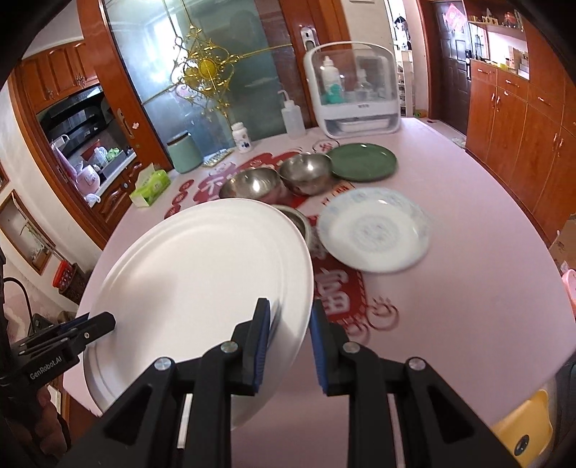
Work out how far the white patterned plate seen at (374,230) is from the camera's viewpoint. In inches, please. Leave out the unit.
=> 13.2
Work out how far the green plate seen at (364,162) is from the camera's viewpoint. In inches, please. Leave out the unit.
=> 18.5
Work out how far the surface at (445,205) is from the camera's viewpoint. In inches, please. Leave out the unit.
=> 13.3
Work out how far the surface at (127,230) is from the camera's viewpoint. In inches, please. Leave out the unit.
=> 22.3
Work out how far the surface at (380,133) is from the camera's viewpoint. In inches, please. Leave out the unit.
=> 22.3
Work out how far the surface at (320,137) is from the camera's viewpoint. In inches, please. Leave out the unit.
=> 24.7
